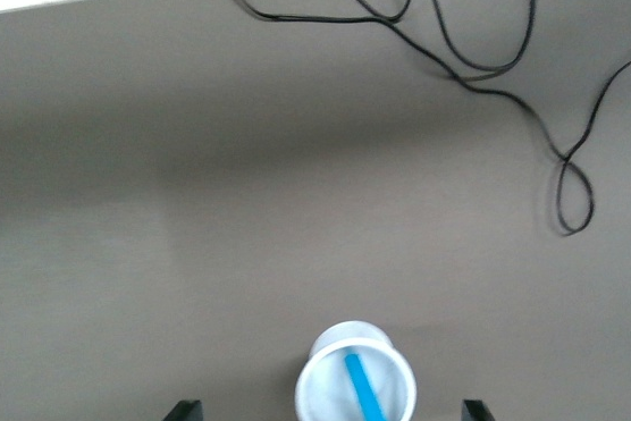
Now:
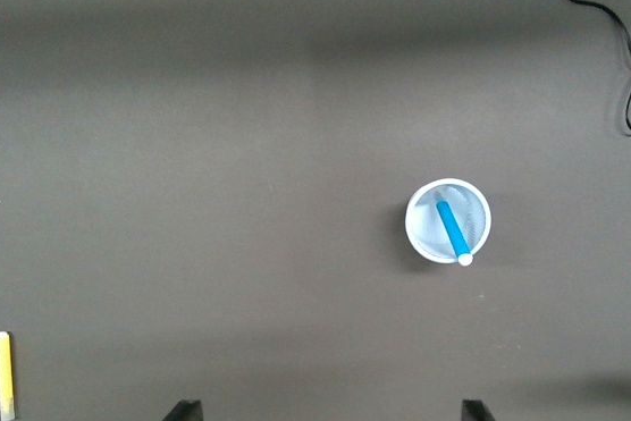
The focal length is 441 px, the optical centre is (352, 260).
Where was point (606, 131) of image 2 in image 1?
[539, 233]
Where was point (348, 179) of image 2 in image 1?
[229, 332]
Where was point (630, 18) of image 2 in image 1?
[541, 103]
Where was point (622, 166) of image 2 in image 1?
[565, 272]
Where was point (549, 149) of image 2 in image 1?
[476, 262]
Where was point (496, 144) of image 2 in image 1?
[411, 265]
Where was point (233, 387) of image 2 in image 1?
out of view
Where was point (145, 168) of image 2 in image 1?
out of view
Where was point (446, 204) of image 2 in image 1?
[355, 359]
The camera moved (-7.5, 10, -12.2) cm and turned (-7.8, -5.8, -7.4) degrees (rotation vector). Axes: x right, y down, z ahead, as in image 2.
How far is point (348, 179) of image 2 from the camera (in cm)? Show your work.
Same point in image 1: (229, 332)
Lens distortion: small
With the camera's turn undone = (229, 332) rotated by (7.8, 5.8, 7.4) degrees = (273, 258)
Disparity in y = 258 - 179 = 79 px
Pixels from centre = 258 - 260 = -2 px
Depth = (focal length * move down - pixels from centre * move ahead) / disparity = (441 * 10 - (-2) * (-12.2)) / 79 = (4410 - 24.4) / 79 = 4385.6 / 79 = 55.5 cm
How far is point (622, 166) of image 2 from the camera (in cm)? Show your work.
Same point in image 1: (565, 272)
Lens distortion: small
With the camera's turn undone = (565, 272) rotated by (7.8, 5.8, 7.4) degrees = (624, 243)
Disparity in y = 243 - 166 = 77 px
Pixels from centre = 243 - 260 = -17 px
Depth = (focal length * move down - pixels from centre * move ahead) / disparity = (441 * 10 - (-17) * (-12.2)) / 77 = (4410 - 207.4) / 77 = 4202.6 / 77 = 54.6 cm
